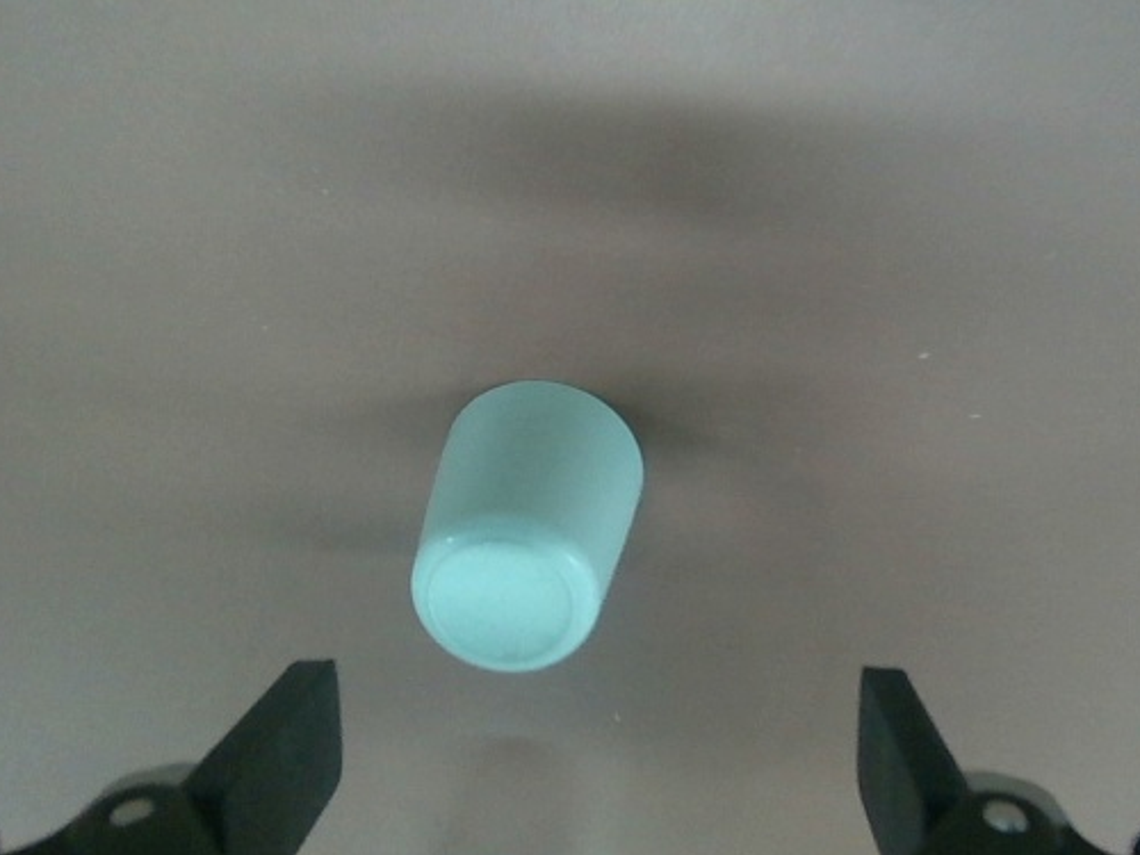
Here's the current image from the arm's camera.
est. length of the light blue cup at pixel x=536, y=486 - 3.9 inches
